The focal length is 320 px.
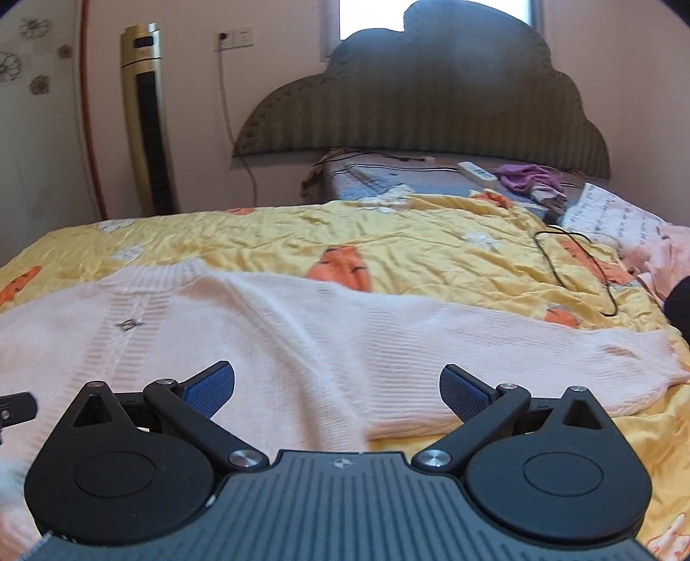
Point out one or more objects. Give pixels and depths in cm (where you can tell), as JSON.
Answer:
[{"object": "white power strip", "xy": [477, 173], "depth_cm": 94.3}, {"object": "grey headboard", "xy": [431, 99], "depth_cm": 116.4}, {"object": "gold tower fan", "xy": [147, 121], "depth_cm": 71.1}, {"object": "black cable", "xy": [594, 263]}]

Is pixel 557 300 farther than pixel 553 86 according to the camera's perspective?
No

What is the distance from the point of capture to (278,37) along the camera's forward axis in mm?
992

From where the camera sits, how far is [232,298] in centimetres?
32.0

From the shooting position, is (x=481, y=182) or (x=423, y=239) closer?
(x=423, y=239)

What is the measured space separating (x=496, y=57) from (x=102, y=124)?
1.83 meters

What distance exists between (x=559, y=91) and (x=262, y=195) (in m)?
1.60

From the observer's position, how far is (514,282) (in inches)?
14.48

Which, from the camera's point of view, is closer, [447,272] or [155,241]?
[447,272]

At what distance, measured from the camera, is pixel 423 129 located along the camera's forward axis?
123.9 cm

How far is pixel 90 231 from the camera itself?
0.54 metres

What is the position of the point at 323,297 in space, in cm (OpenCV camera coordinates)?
(-1.9, 0.6, 32.5)

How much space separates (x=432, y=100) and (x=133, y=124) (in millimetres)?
1148

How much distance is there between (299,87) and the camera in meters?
1.10

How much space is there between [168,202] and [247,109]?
554 millimetres

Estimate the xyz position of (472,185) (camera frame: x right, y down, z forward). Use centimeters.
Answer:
(40.0, -32.2, 89.4)

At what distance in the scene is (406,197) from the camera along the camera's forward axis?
0.62 m

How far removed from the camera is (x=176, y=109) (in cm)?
106.2
